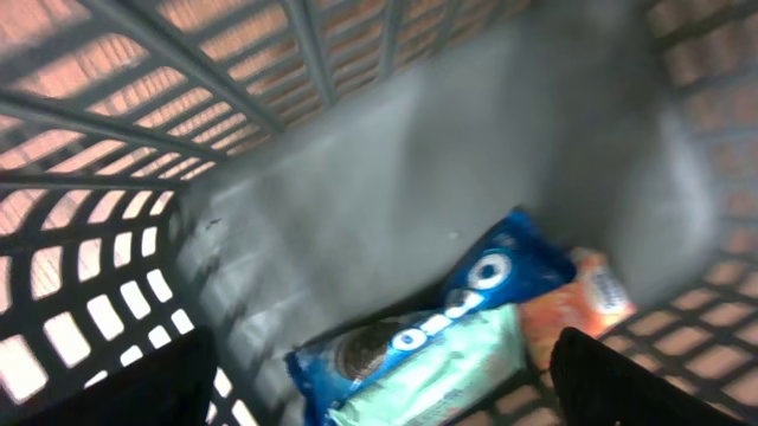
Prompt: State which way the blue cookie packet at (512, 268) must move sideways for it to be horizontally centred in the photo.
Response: Left

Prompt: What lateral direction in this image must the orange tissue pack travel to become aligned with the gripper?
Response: Left

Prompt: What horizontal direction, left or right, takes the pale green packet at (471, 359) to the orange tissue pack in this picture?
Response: Right

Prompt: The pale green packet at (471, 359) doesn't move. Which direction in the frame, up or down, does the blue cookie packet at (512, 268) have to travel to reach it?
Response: Down

